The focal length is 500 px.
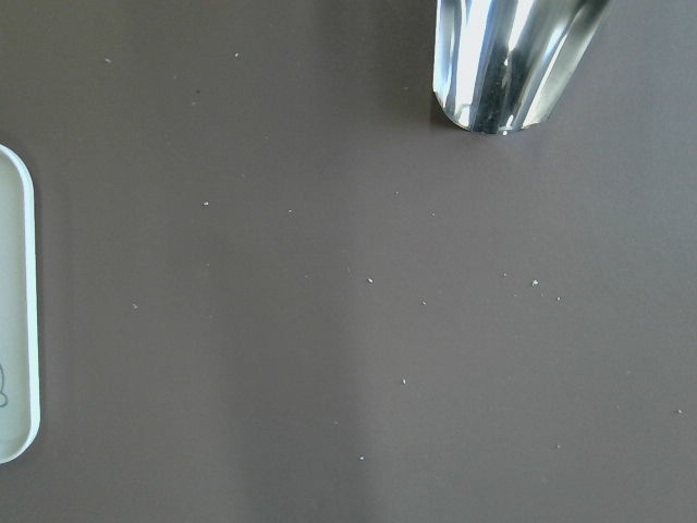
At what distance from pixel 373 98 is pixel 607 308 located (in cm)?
19.5

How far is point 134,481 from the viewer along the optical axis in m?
0.350

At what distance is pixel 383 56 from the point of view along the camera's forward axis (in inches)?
12.21

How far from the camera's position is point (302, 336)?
13.00 inches

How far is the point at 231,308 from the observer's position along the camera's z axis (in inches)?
13.11

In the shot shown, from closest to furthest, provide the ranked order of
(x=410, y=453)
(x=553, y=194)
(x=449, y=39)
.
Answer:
(x=449, y=39)
(x=553, y=194)
(x=410, y=453)

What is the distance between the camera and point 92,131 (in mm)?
331

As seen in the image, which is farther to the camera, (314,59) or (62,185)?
(62,185)

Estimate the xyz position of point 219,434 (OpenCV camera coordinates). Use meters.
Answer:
(-0.088, 0.118, 0.342)

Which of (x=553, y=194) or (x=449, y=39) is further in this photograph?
(x=553, y=194)

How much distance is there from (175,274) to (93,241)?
6.1 centimetres

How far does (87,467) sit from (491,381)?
0.934ft

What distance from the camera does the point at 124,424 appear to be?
34.7 cm

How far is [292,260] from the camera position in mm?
326

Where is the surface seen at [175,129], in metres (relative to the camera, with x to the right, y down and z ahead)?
(-0.113, -0.085, 0.326)

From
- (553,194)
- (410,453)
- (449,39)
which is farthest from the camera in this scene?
(410,453)

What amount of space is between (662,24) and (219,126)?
0.898 feet

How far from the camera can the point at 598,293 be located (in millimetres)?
310

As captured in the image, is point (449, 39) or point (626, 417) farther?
point (626, 417)

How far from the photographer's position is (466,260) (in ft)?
1.037

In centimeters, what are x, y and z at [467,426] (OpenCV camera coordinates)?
(7.6, 10.8, 32.5)

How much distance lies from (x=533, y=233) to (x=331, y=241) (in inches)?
4.94

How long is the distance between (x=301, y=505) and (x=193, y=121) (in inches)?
10.41
